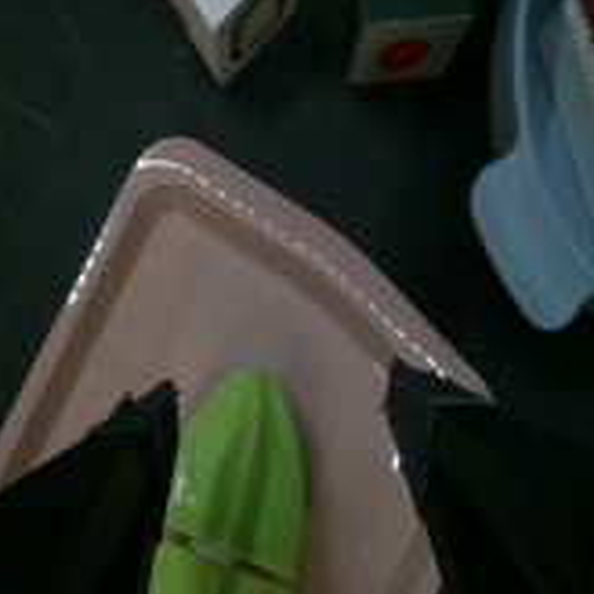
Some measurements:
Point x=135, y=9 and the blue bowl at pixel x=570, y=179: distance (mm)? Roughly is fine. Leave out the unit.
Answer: 165
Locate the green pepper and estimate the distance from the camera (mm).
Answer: x=233, y=581, 160 millimeters
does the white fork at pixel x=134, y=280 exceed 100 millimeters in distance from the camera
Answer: No white fork in this image
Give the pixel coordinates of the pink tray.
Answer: x=338, y=324
